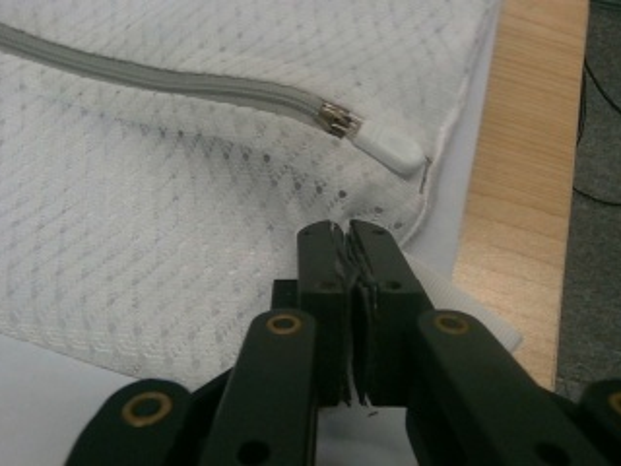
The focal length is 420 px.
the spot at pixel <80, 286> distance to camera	4.9 inches.
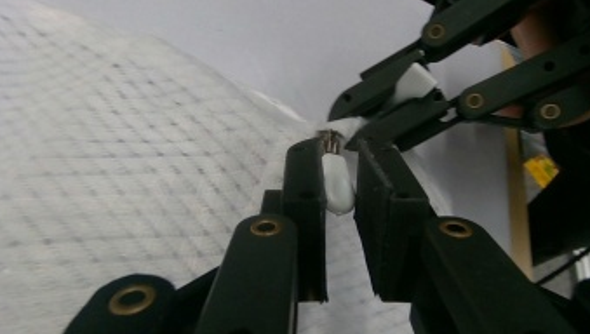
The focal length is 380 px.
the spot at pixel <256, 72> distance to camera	7.8 inches.
